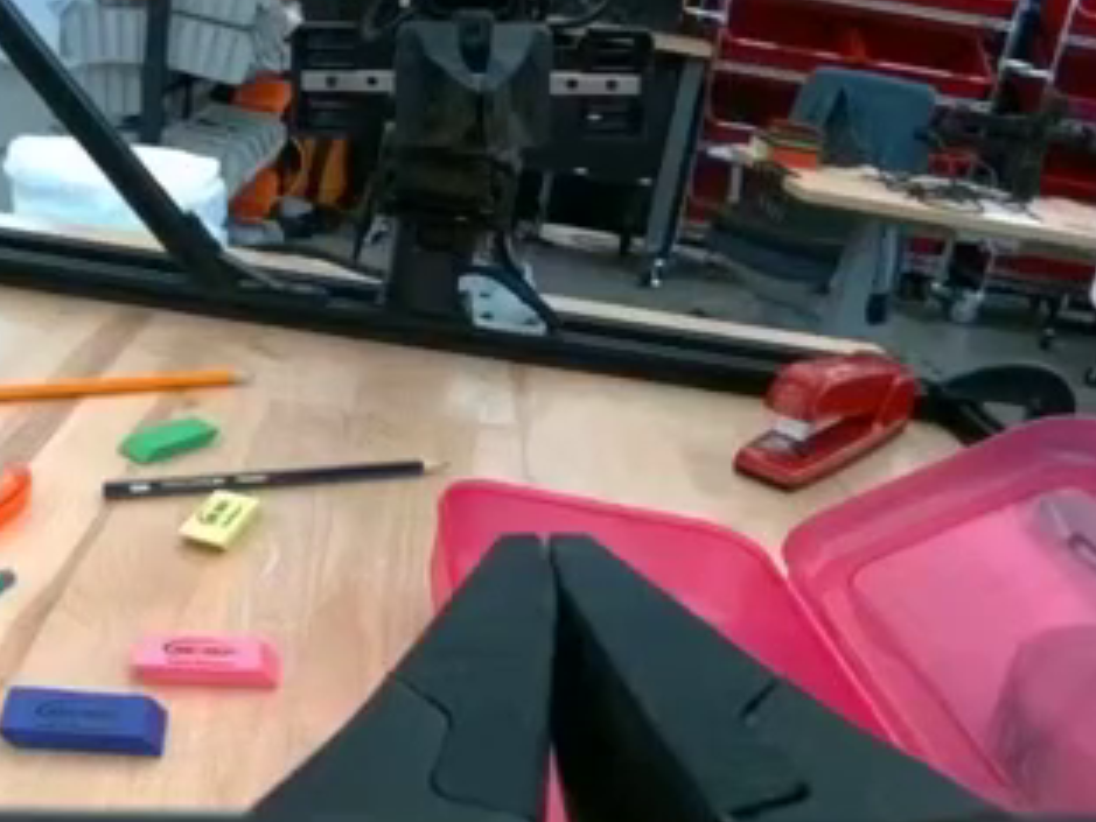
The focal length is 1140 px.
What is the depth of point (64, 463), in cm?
52.2
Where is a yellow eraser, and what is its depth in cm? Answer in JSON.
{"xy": [218, 522], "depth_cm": 48.6}
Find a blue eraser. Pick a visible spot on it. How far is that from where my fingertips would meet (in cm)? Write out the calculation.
Where the fingertips would meet: pixel (541, 579), depth: about 10.9 cm
Blue eraser: pixel (54, 715), depth: about 35.0 cm
Ahead = object depth - fingertip depth = 35.0 - 10.9 = 24.1 cm
Right of the fingertips: about -12.7 cm
Down from the fingertips: about 8.3 cm
Straight-line distance = sqrt(ahead^2 + right^2 + down^2) = sqrt(24.1^2 + (-12.7)^2 + 8.3^2) = 28.5 cm
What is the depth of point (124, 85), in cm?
273.5
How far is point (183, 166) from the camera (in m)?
2.441
